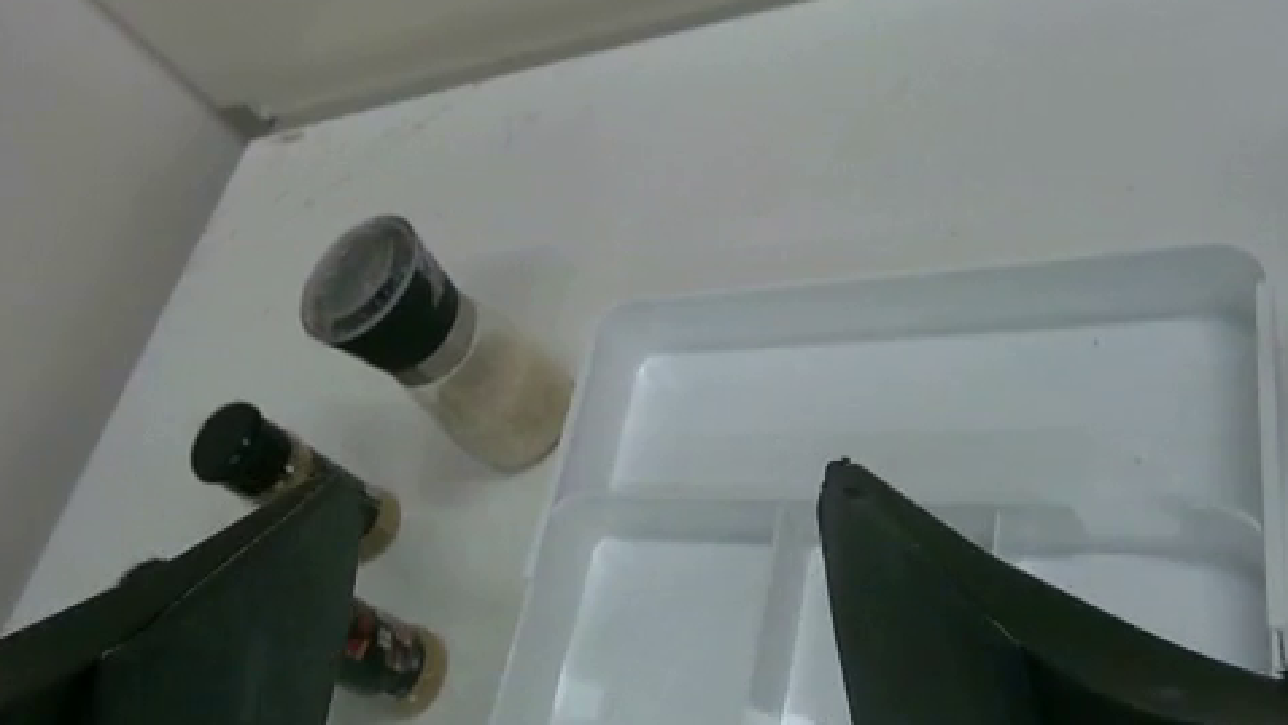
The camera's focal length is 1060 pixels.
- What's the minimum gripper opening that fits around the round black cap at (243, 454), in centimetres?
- 4.3 centimeters
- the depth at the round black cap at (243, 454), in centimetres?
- 47.1 centimeters
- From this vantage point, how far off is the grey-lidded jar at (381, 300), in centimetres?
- 43.4 centimeters
